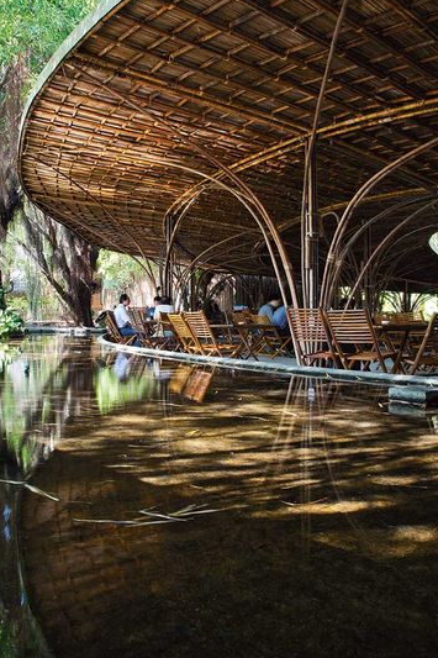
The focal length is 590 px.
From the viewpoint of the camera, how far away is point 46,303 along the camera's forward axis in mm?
32046

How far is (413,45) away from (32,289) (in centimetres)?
2575

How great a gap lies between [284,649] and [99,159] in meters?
9.56

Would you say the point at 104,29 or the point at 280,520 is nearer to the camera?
the point at 280,520

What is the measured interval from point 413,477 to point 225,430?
57.6 inches

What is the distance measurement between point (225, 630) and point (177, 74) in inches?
254

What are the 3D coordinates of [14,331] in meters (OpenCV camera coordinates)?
(-6.12, 0.07, 17.73)

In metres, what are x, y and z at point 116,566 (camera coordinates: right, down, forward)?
(-0.32, 0.73, 1.86)

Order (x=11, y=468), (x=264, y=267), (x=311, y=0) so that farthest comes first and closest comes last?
(x=264, y=267)
(x=311, y=0)
(x=11, y=468)

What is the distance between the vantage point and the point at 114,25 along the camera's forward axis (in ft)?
18.3

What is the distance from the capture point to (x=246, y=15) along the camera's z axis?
5.43m

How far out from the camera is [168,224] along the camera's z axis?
1374cm

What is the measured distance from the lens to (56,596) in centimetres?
164

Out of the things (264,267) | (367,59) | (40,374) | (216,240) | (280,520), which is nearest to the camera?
(280,520)

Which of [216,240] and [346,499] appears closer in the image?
[346,499]

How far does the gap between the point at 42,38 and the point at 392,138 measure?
31.3 ft

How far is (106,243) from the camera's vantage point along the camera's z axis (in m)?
18.6

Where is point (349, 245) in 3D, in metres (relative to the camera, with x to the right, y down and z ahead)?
(2.03, -1.31, 9.19)

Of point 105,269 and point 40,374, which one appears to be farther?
point 105,269

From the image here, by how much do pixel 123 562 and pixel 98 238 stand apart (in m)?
16.8

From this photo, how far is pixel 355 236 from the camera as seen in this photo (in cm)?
905

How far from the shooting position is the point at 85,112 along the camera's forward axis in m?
7.82

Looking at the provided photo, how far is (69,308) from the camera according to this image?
2163cm
